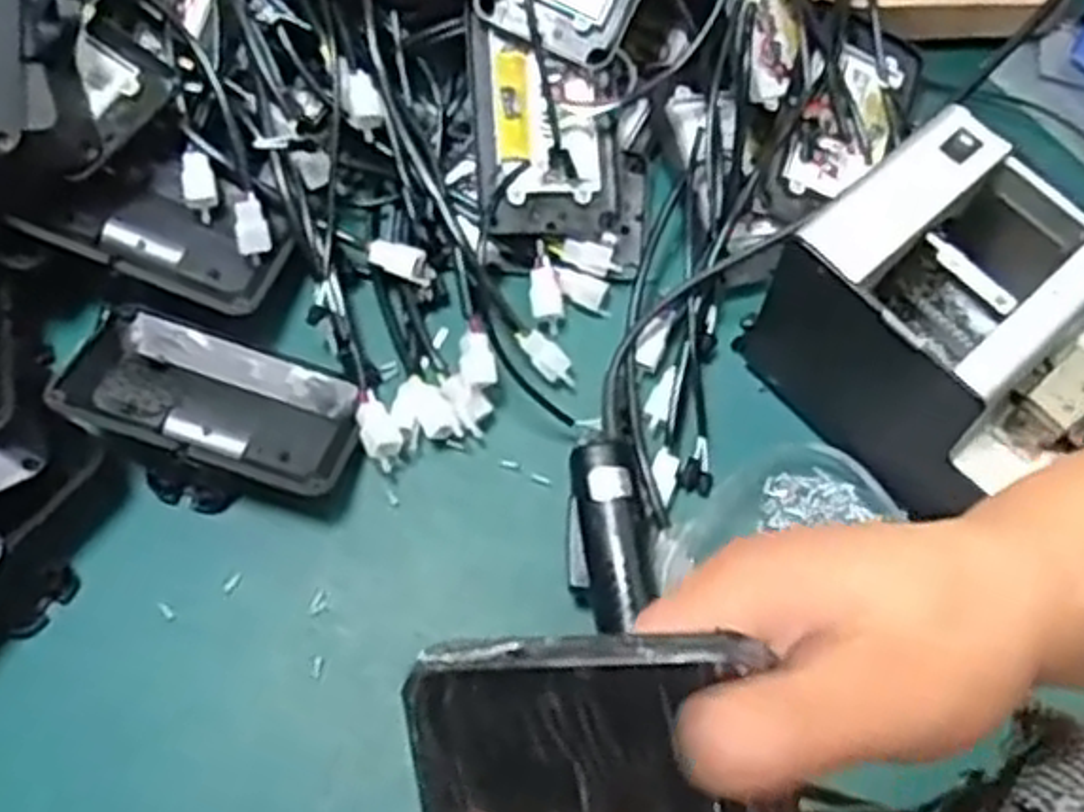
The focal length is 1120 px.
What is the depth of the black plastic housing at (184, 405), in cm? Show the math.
Edge pixels: (77, 356), (355, 450)
True span ≈ 16.2 cm
Apparent span = √((355 - 77)² + (450 - 356)²) = 293 px
Depth = focal length × true span / apparent span = 1120 × 16.2 / 293 = 61.9 cm
